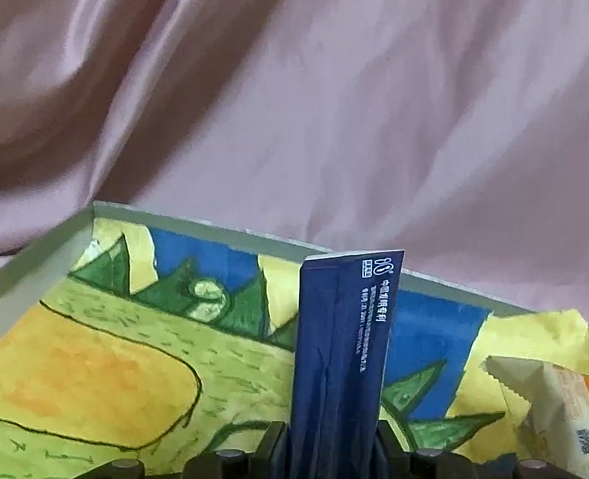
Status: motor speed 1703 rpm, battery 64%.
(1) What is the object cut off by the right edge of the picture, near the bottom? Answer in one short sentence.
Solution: It is a pale packet with a jagged edge.
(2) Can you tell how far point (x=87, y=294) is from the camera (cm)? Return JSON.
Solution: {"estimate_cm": 26.0}
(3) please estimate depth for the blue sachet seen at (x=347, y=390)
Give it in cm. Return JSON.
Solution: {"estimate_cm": 10.8}
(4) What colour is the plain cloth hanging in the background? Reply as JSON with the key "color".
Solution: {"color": "pink"}
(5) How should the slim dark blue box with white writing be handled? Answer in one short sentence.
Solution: Hold it gently by its sides so it doesn't get crushed.
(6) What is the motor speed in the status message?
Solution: 1703 rpm
